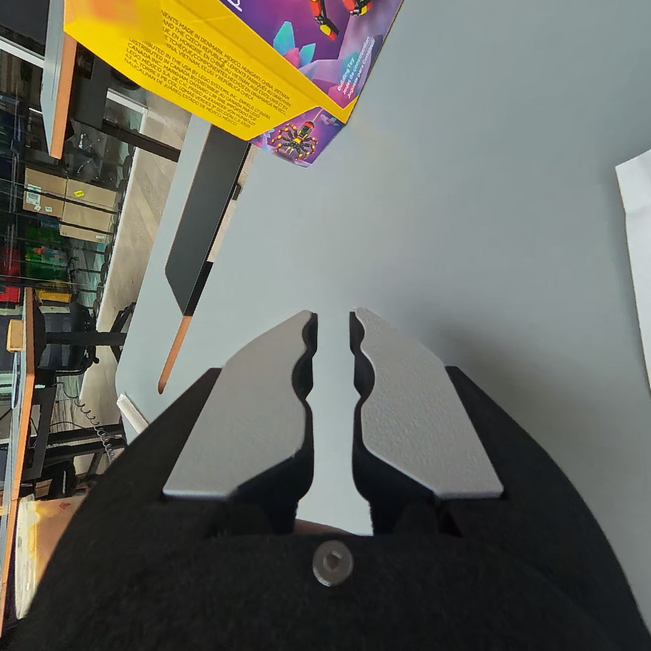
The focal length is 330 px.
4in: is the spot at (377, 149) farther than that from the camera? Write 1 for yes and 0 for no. 1
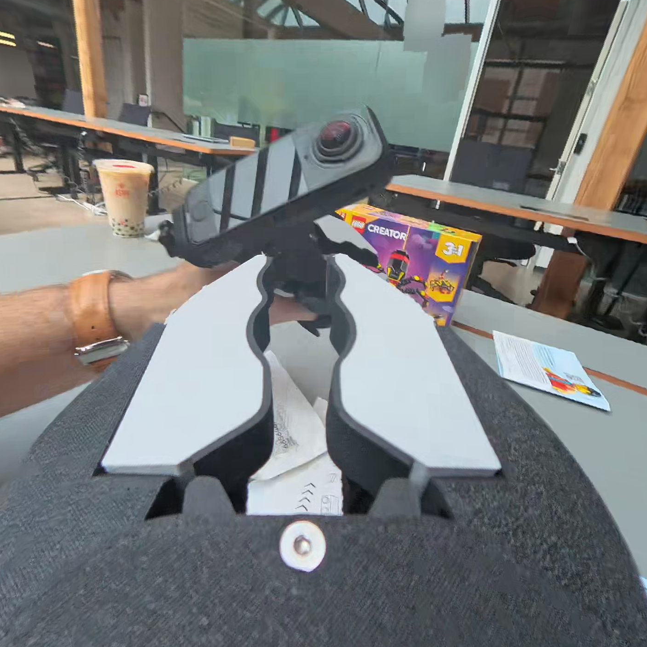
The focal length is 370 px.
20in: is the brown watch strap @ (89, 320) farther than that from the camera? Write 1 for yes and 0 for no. 0
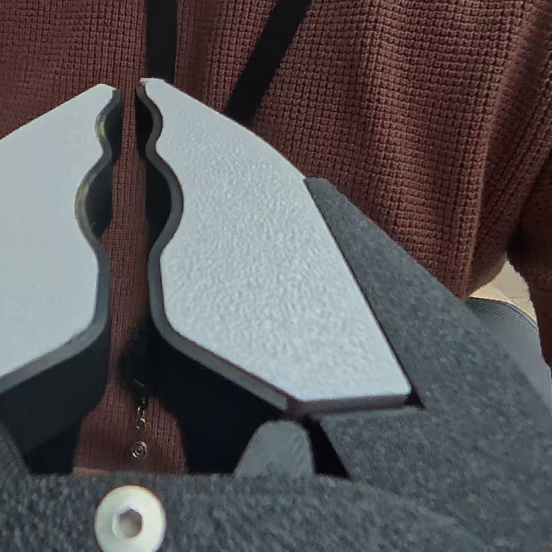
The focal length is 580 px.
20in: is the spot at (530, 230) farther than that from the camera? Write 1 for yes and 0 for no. 0
